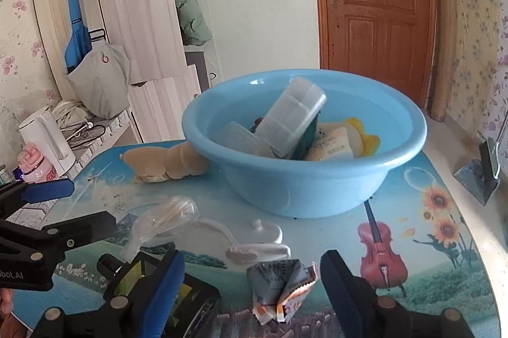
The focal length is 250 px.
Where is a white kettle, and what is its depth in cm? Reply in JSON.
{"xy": [48, 144], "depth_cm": 52.4}
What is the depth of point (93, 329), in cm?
5.6
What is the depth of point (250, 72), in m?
1.548
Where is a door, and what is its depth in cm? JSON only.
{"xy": [372, 5], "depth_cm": 111.9}
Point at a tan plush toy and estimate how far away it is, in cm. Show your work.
Location: (165, 164)
Edge pixels: (163, 147), (167, 181)
Apparent span = √((167 - 163)² + (181 - 147)²) = 34 px
Real span ≈ 4.3 cm
Distance from the camera = focal length · real span / apparent span = 250 · 4.3 / 34 = 31.6 cm
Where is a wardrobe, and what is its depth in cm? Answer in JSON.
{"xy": [127, 13], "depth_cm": 69.2}
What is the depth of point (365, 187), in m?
0.201
